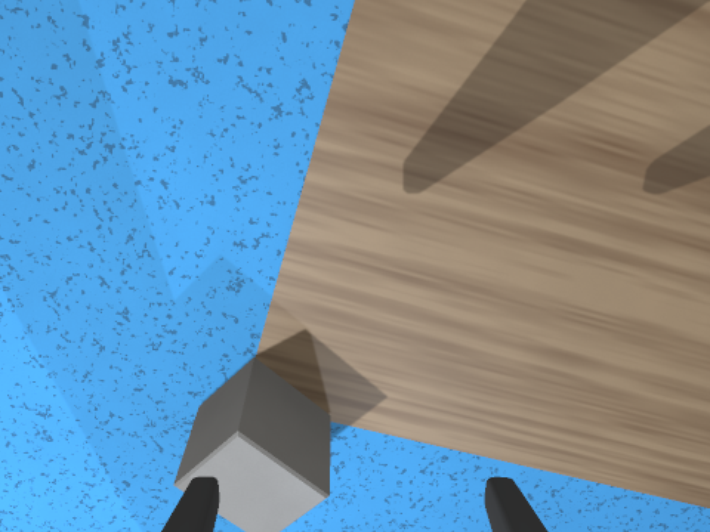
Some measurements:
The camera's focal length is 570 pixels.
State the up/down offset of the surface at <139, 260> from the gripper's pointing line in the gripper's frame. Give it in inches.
0.8 in up

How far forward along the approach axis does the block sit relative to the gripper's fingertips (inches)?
2.6 in

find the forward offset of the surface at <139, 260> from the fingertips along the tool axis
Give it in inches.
4.6 in

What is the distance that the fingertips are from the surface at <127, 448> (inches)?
7.6 in

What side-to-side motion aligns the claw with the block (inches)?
1.4 in to the left

